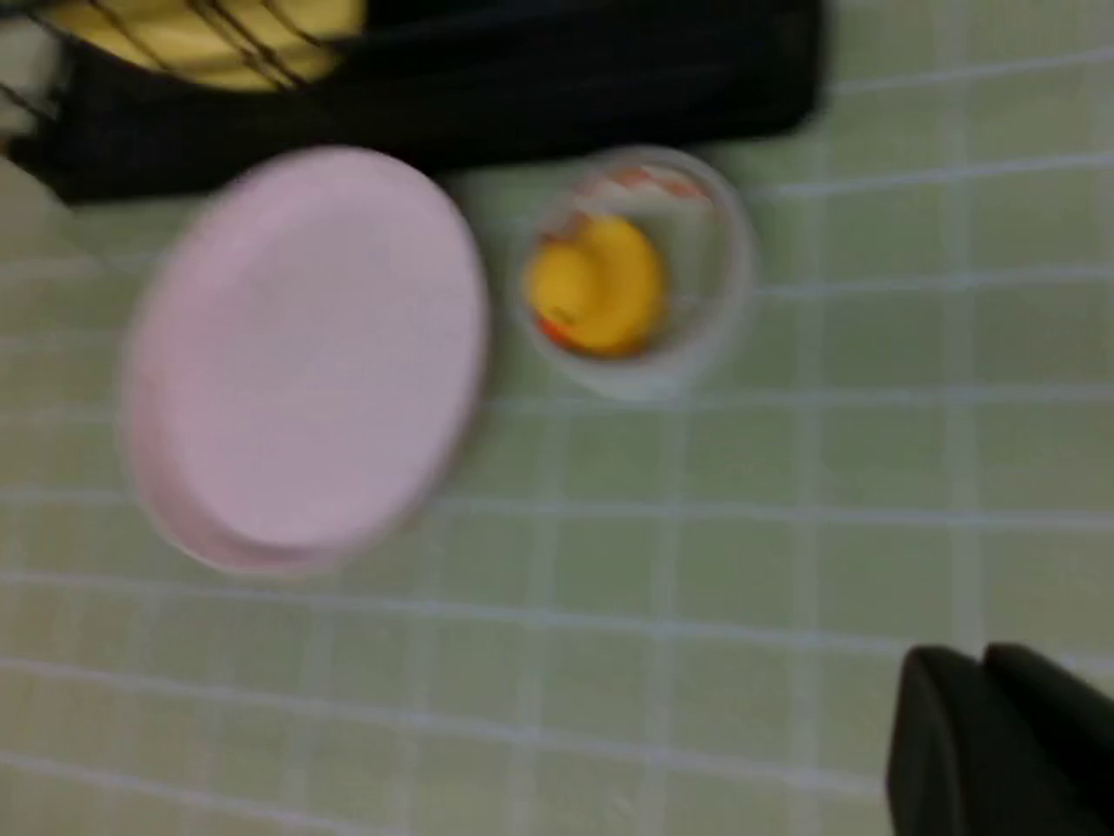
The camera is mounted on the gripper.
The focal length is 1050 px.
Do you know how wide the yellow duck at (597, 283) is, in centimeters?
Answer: 5.1 cm
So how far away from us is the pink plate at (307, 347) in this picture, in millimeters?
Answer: I'd estimate 459 mm.
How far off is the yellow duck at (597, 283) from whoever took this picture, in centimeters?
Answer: Somewhere near 37.8 cm.
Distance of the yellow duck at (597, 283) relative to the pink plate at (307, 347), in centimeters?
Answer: Around 14.8 cm, point to point.
